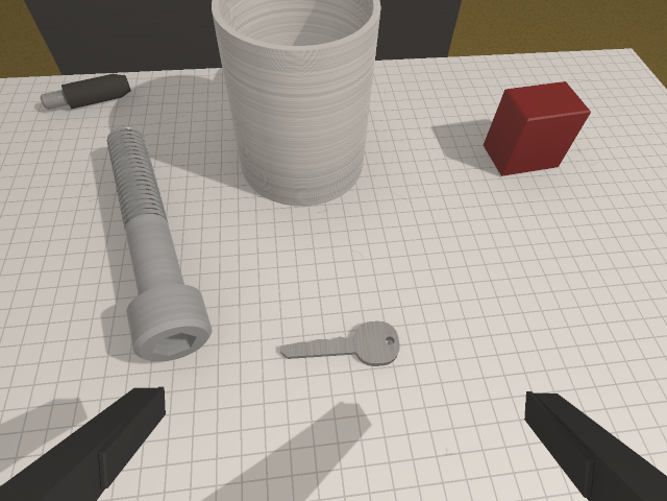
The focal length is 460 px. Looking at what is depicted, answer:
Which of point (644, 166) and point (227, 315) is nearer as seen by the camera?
point (227, 315)

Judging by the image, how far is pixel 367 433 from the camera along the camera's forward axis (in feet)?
0.605

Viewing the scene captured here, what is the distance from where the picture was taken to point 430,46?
0.730 metres

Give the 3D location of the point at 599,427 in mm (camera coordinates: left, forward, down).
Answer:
(-64, 110, 42)

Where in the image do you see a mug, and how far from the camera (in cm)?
(298, 92), 19.1 cm

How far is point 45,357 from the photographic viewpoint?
198 millimetres

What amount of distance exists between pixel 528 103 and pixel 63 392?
258 millimetres

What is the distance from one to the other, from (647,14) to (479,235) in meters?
1.848

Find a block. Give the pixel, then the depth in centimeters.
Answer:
[535, 127], 24.0 centimeters

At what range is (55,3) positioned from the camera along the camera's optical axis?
609 millimetres

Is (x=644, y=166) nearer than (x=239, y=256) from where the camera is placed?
No

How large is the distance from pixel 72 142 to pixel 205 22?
1.512 feet

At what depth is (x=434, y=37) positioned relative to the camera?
0.717 meters

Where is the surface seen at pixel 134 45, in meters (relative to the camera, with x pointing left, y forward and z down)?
(0.287, 0.668, -0.296)

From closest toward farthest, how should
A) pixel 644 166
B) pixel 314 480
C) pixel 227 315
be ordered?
pixel 314 480 → pixel 227 315 → pixel 644 166

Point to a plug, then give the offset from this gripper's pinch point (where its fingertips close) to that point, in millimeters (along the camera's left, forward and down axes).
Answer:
[88,92], offset (153, 149, -141)

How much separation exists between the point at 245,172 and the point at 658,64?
164.1cm

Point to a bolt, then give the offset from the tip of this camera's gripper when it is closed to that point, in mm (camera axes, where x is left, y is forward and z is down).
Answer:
(153, 259), offset (80, 65, -40)

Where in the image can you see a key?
(357, 344)

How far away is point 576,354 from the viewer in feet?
0.678

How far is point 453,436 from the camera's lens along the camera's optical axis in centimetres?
18.5

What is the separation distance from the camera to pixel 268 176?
0.237 meters
